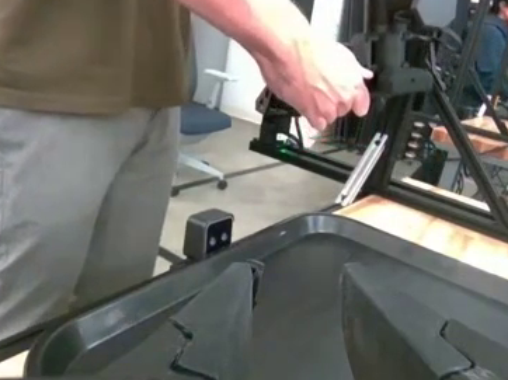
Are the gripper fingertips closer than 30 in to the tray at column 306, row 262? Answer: yes
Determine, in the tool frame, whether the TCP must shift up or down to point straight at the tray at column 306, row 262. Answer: down
